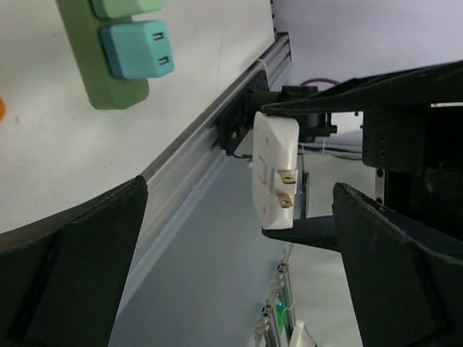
Q: does the gripper need to shift right to line up with the teal plug @ 138,50
A: no
Q: How much lateral travel brings the tool tip in line with the small white adapter @ 275,134? Report lengths in cm. Use signs: + is right.
A: +1.8
Q: What's the horizontal offset of the green socket strip from the tool tip in this view? Report lengths in cm. Count right as positive.
A: -11.3
Q: What's the forward offset of the small white adapter @ 275,134 from the fingertips along the tool axis? Report lengths in cm.
A: 3.3
